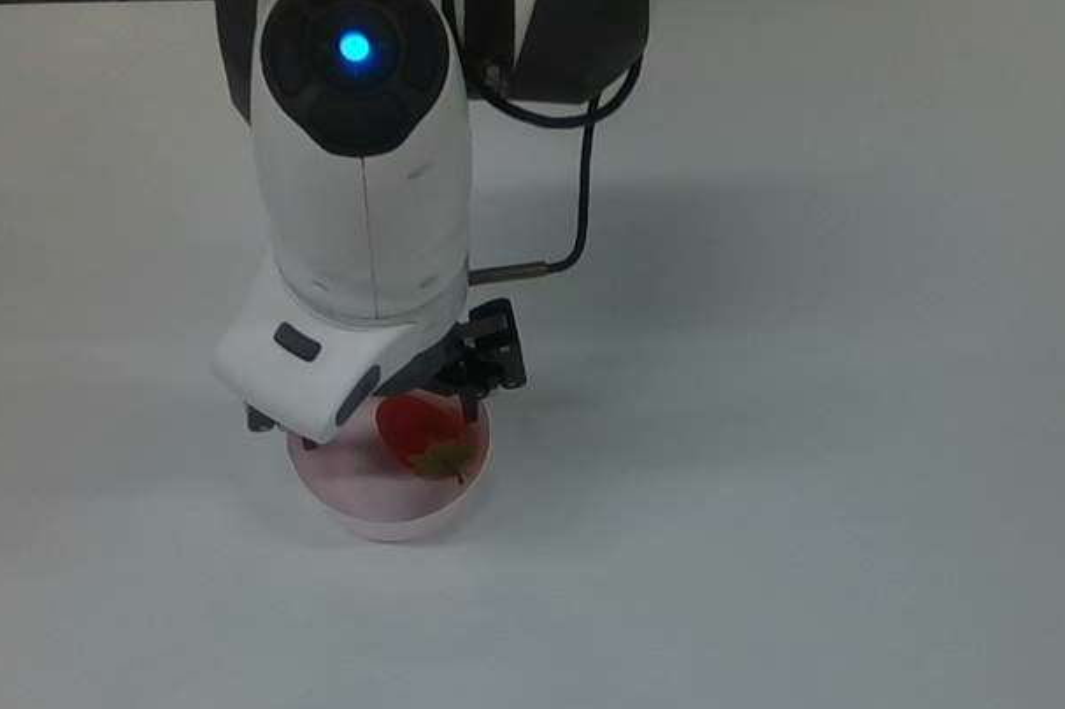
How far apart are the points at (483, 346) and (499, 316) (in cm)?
2.0
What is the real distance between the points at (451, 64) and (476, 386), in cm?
28.7
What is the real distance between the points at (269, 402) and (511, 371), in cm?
18.4
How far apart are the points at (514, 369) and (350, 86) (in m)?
0.288
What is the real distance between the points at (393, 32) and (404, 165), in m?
0.047
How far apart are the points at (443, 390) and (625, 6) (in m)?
0.251
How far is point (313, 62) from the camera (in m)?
0.561
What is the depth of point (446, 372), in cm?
83.8
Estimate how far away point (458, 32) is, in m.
0.632
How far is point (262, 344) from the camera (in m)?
0.686
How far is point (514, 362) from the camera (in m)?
0.826
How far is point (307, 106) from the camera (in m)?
0.560
